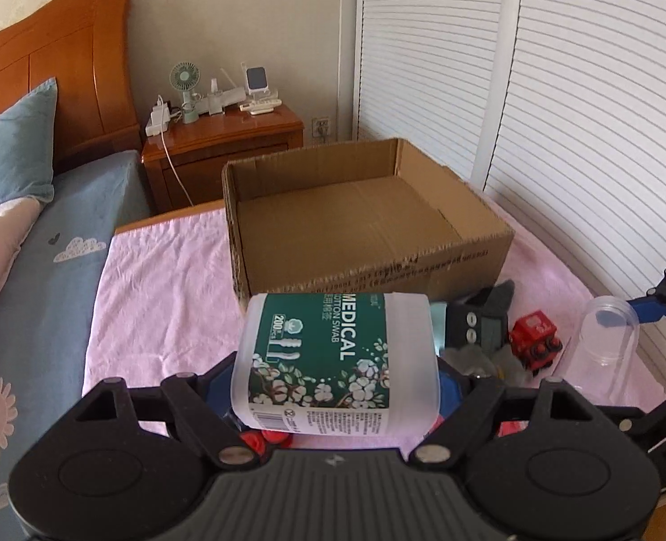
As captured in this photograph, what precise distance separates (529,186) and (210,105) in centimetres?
96.8

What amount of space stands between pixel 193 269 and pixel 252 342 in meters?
0.27

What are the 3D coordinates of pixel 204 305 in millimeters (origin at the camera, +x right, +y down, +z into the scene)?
(-130, 35, 319)

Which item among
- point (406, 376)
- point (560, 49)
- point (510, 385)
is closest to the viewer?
point (406, 376)

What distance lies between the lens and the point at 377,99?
1.11 meters

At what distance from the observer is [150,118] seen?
2.970 feet

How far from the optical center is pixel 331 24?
1.05 metres

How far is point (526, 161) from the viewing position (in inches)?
22.32

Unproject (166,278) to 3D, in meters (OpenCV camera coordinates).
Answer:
(-0.189, 0.008, 0.346)

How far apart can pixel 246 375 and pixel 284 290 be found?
0.12 m

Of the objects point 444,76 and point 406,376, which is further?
point 444,76

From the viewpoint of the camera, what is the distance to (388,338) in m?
0.12

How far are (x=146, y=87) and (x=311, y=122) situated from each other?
690mm

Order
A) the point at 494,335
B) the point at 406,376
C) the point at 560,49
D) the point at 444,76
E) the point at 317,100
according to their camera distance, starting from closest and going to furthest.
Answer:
the point at 406,376 → the point at 494,335 → the point at 560,49 → the point at 444,76 → the point at 317,100

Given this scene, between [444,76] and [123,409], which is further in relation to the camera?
[444,76]

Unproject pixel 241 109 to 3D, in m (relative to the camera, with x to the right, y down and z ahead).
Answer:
(-0.290, -0.513, 0.945)

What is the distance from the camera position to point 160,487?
4.6 cm

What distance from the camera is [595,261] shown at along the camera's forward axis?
466 mm

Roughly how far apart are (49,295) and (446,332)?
0.61 meters

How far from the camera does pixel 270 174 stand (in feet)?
1.39

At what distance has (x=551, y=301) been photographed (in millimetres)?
319

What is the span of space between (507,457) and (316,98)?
1412 millimetres

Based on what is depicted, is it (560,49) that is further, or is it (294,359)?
(560,49)
